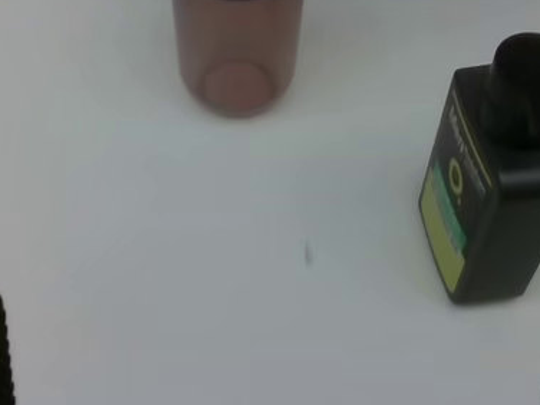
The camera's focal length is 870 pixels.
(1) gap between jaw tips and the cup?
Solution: 11.4 inches
